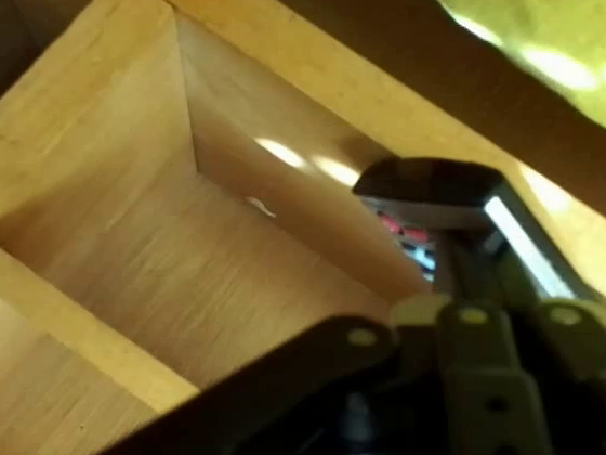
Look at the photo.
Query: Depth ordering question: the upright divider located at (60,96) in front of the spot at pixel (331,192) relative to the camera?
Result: yes
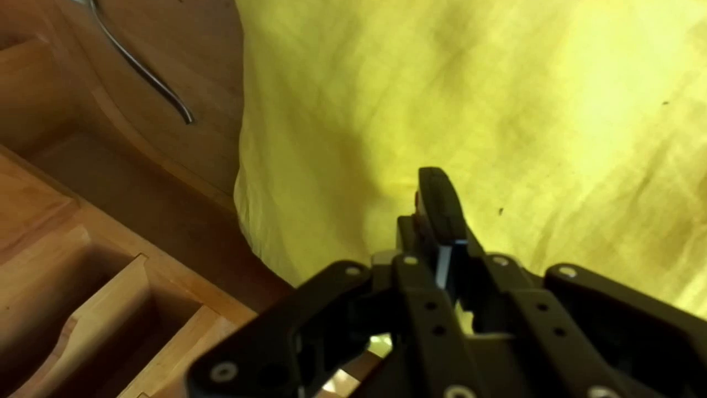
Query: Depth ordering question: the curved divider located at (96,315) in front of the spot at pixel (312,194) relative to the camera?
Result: no
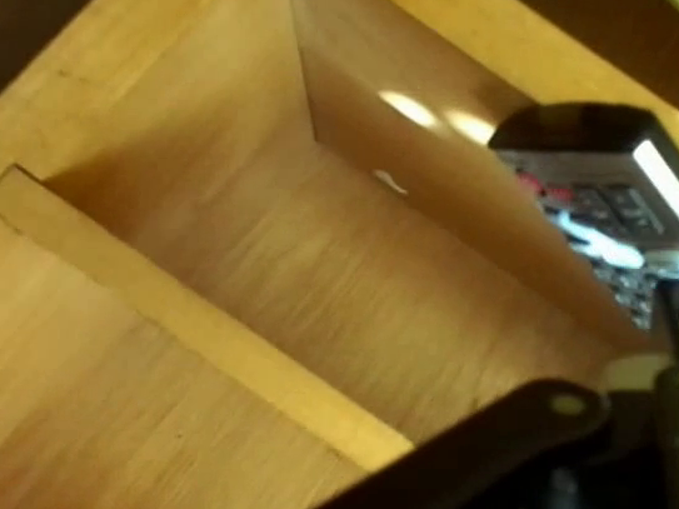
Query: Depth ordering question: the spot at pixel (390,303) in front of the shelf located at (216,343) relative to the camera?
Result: no
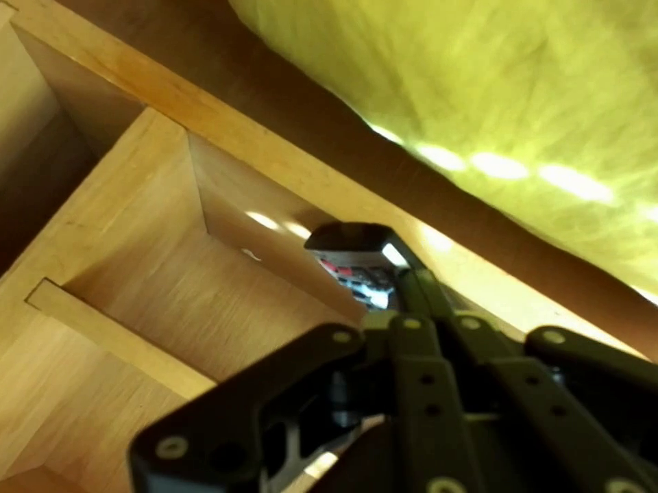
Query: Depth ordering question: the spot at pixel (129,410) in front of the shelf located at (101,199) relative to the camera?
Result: no
